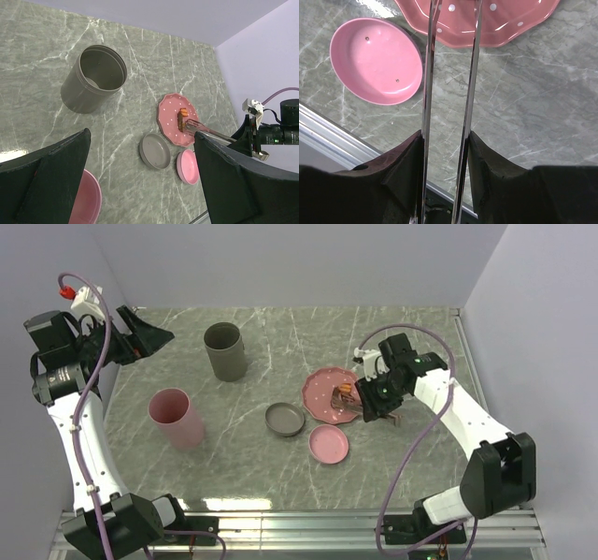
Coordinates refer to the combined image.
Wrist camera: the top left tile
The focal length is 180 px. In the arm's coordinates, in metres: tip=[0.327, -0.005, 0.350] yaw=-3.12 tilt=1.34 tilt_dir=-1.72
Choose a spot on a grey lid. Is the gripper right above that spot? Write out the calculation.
Grey lid: pixel (155, 151)
Where the gripper would land: (61, 168)
Offset right in the picture ≈ 0.262 m
Offset up in the picture ≈ 0.073 m
Picture right, in the arm's axes = (cos(yaw), sin(yaw)) = (cos(-3.12), sin(-3.12)) = (-1.000, -0.022)
Picture up, in the arm's axes = (-sin(yaw), cos(yaw)) = (0.022, -1.000)
Move = offset right × picture right + offset up × picture up = 0.262 × (-1.000, -0.022) + 0.073 × (0.022, -1.000) = (-0.260, -0.079) m
Target = tip + move = (0.327, -0.005) + (-0.260, -0.079) = (0.067, -0.084) m
Distance to move = √((-0.260)² + (-0.079)²) = 0.272 m
Lined up (within 0.02 m)? 0.272 ≥ 0.02, so no
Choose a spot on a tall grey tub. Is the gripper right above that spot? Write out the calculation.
Tall grey tub: pixel (95, 77)
Where the gripper would land: (61, 168)
Offset right in the picture ≈ 0.034 m
Offset up in the picture ≈ 0.236 m
Picture right, in the arm's axes = (cos(yaw), sin(yaw)) = (cos(-3.12), sin(-3.12)) = (-1.000, -0.022)
Picture up, in the arm's axes = (-sin(yaw), cos(yaw)) = (0.022, -1.000)
Move = offset right × picture right + offset up × picture up = 0.034 × (-1.000, -0.022) + 0.236 × (0.022, -1.000) = (-0.029, -0.237) m
Target = tip + move = (0.327, -0.005) + (-0.029, -0.237) = (0.298, -0.242) m
Distance to move = √((-0.029)² + (-0.237)²) = 0.239 m
Lined up (within 0.02 m)? 0.239 ≥ 0.02, so no
